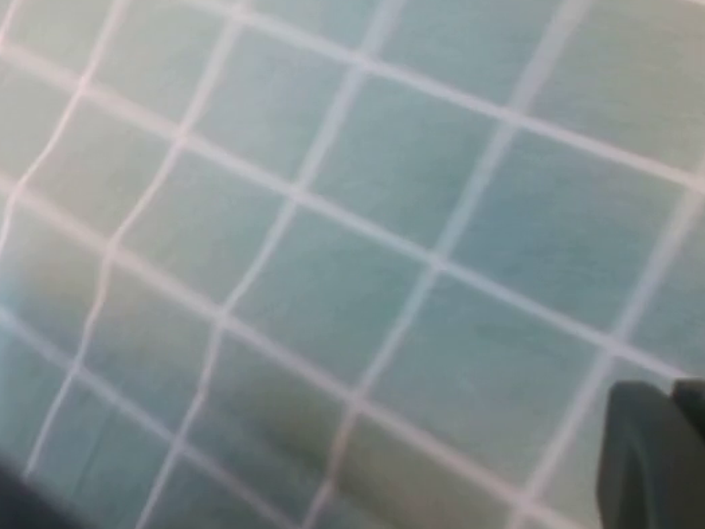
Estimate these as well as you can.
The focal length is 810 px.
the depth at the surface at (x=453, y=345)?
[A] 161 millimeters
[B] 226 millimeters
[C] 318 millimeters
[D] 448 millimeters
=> B
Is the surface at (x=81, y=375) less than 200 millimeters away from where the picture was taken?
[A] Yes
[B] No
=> B
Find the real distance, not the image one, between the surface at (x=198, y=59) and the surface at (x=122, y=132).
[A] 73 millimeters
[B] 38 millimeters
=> B
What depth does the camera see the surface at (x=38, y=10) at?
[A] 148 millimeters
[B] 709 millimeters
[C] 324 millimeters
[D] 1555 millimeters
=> C
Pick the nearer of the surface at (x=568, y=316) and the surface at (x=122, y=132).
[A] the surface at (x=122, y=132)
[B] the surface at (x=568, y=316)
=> B
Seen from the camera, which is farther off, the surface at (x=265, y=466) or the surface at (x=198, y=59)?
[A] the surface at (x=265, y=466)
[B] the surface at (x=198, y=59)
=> B
